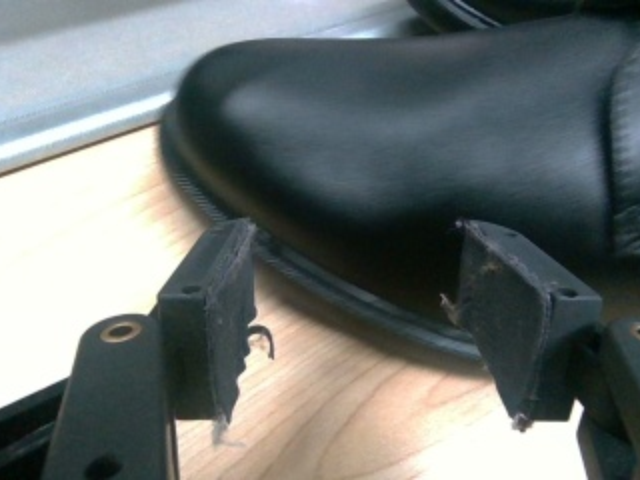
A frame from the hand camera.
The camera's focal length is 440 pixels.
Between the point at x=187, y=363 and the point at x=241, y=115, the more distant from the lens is the point at x=241, y=115.
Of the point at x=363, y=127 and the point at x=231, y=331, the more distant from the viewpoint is the point at x=363, y=127.
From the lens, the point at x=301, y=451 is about 124 millimetres away.
